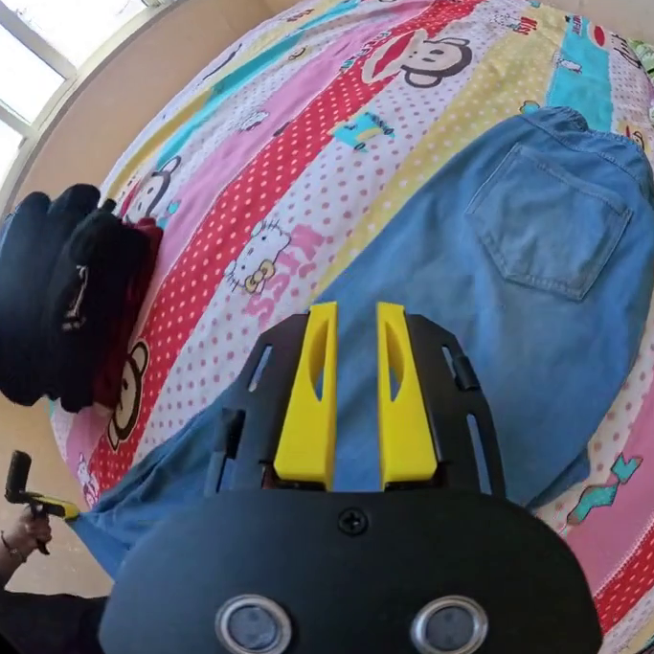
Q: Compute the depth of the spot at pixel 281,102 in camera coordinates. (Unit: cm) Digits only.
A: 35.3
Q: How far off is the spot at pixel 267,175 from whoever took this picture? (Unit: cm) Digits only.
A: 31.3
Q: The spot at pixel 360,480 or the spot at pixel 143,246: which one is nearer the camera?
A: spot at pixel 360,480
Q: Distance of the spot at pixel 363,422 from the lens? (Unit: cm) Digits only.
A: 21.1
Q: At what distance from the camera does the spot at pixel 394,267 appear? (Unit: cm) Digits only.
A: 22.7
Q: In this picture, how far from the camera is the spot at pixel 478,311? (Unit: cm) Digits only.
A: 19.6
